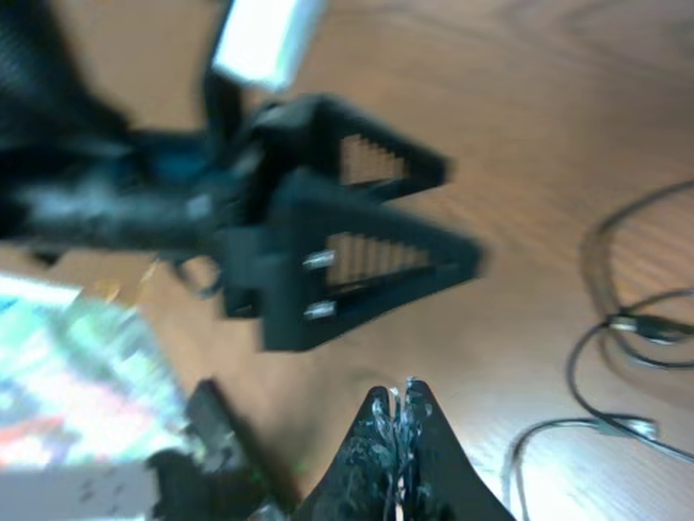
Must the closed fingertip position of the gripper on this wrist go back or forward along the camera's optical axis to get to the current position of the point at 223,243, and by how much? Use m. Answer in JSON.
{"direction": "forward", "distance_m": 0.075}

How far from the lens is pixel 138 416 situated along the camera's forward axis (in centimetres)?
114.4

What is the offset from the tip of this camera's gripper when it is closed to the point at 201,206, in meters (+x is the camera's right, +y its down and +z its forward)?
(-0.063, -0.055, 0.090)

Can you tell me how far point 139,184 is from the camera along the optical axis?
0.190m

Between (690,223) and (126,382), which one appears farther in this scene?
(126,382)

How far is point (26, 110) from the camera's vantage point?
167mm

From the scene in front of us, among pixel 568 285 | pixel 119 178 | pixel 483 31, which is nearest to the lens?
pixel 119 178

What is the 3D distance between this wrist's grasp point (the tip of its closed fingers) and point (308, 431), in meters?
0.517

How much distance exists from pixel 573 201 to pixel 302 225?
1.194 feet

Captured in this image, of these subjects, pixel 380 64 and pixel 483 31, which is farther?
pixel 380 64

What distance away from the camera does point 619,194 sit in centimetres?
40.1

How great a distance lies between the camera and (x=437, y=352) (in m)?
0.486

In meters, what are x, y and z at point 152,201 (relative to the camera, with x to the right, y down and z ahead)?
(-0.075, -0.023, 0.189)

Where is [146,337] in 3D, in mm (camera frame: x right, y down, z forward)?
(-431, 168, 1053)

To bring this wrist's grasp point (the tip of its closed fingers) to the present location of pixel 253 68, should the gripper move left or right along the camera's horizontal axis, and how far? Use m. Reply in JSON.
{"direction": "left", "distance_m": 0.039}

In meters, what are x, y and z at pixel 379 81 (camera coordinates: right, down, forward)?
(0.048, -0.254, 0.665)

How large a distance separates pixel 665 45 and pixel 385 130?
1.139 ft

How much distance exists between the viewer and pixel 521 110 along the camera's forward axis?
19.46 inches

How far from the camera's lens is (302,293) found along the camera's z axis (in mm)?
160

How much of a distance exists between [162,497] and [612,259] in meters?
0.488

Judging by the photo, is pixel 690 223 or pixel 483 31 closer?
pixel 690 223

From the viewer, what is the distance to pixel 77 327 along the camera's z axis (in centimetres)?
97.5

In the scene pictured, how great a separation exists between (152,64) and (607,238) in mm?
803

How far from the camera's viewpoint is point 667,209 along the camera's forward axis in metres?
0.372

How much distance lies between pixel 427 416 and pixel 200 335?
0.767 meters

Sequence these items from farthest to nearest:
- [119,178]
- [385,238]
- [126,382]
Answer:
[126,382]
[119,178]
[385,238]

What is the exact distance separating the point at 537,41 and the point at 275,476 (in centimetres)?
60.4
